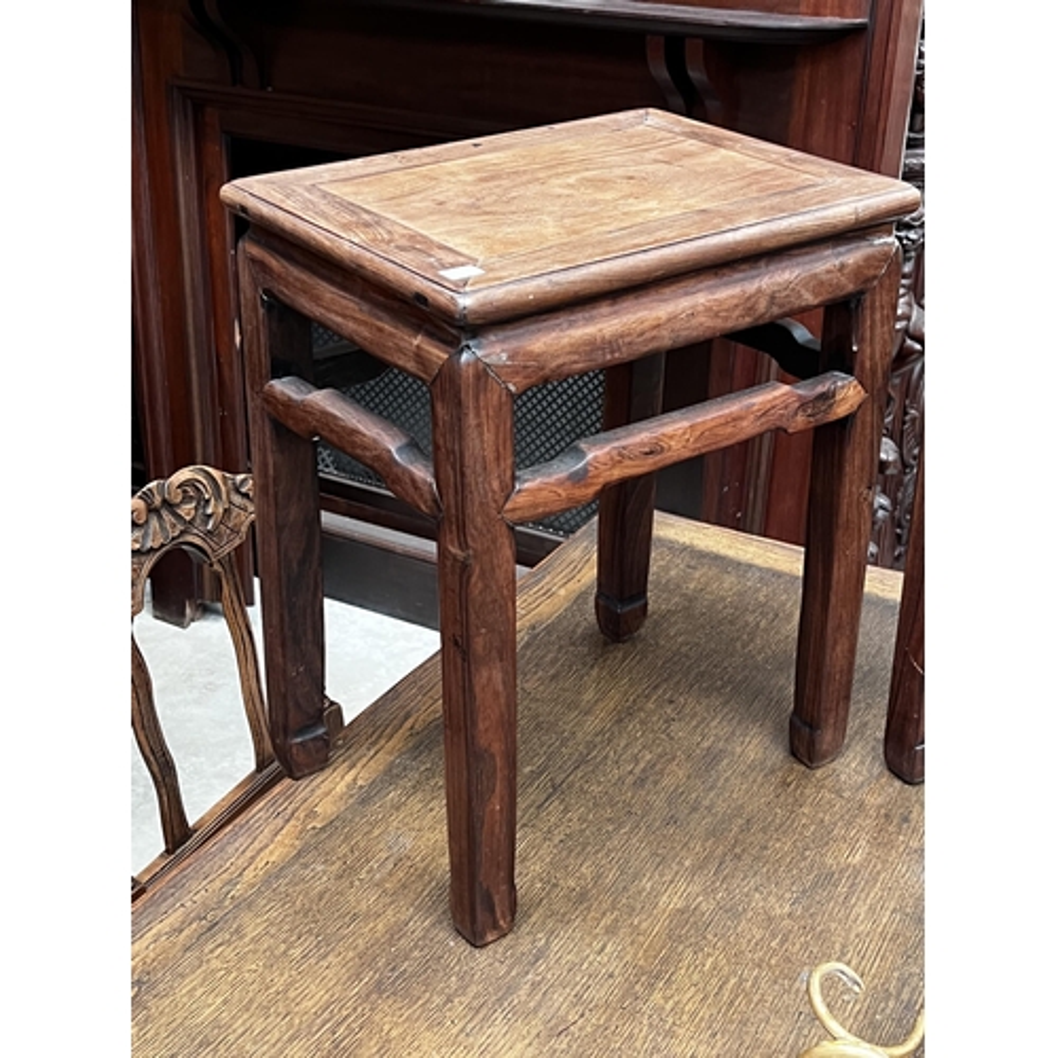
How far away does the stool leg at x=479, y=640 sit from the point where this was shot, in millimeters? approx. 1457 millimeters
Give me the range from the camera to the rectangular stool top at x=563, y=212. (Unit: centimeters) approx. 148.3 centimeters
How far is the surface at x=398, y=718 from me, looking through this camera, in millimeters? approx. 1833 millimeters
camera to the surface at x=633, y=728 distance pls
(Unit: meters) approx. 1.827 meters
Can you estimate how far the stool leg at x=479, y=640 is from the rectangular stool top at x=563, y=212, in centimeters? approx. 31.3 centimeters
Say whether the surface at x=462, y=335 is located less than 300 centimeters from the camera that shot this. yes
